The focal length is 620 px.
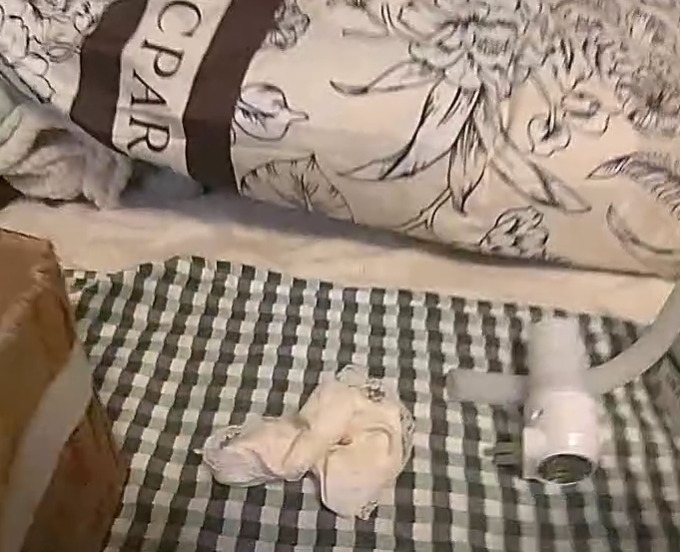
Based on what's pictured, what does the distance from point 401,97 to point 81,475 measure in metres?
0.318

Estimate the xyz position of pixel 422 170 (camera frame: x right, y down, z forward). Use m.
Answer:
(0.058, -0.076, 0.430)

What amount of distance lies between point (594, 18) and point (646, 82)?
0.084 meters

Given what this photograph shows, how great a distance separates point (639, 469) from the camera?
31.0cm

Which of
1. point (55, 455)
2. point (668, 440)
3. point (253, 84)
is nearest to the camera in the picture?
point (55, 455)

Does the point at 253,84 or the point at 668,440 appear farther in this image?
the point at 253,84

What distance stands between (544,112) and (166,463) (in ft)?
1.172

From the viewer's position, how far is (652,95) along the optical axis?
450 millimetres

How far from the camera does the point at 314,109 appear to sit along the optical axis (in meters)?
0.417

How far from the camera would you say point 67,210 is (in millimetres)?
551

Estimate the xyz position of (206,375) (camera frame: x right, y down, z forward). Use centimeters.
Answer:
(-8.1, 5.9, 36.0)

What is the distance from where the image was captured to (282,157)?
0.429 meters

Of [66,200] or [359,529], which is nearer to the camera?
[359,529]

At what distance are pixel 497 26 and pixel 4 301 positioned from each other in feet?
1.327

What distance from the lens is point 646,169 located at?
1.424 ft

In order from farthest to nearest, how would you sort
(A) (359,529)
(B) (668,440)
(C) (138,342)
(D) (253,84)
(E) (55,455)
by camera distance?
(D) (253,84), (C) (138,342), (B) (668,440), (A) (359,529), (E) (55,455)

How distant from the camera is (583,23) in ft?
1.569

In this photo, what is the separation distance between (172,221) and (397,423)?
323 mm

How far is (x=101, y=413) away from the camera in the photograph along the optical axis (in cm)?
24.9

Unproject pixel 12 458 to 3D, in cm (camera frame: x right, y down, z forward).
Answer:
(-10.0, 5.2, 16.2)

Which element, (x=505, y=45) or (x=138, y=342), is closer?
(x=138, y=342)

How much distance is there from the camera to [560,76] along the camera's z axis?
44.7cm

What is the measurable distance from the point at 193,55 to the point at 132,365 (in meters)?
0.222
